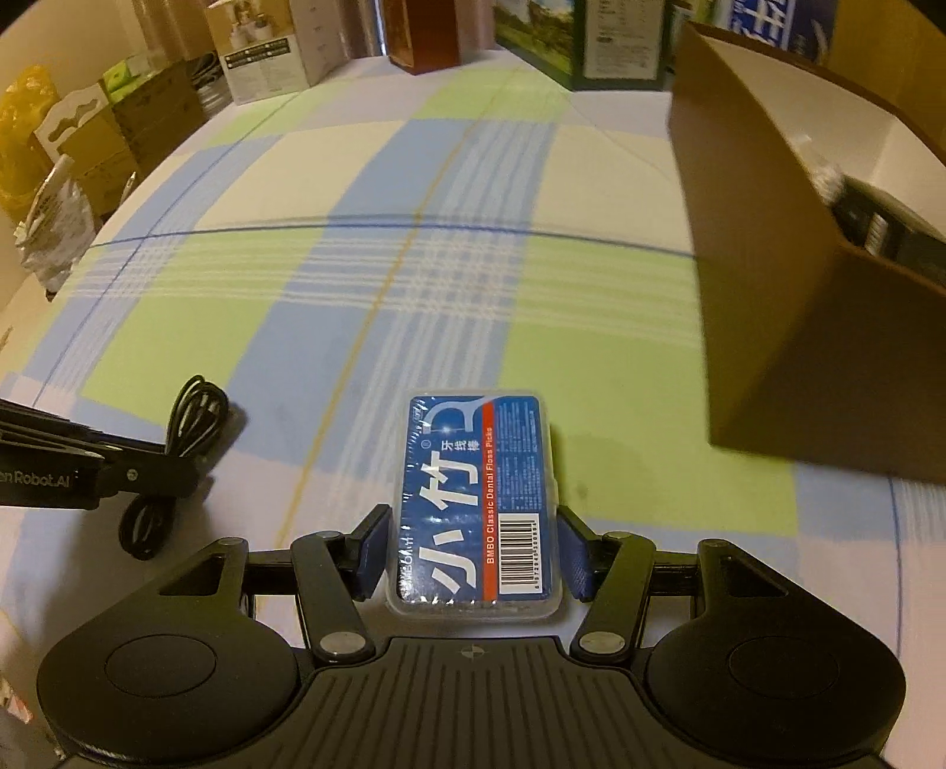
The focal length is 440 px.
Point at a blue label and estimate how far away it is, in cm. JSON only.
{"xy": [474, 506], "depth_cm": 12.8}
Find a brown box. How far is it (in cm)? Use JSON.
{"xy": [826, 340], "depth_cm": 10.4}
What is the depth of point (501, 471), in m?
0.133
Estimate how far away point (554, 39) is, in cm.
35.7
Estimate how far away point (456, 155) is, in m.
0.318
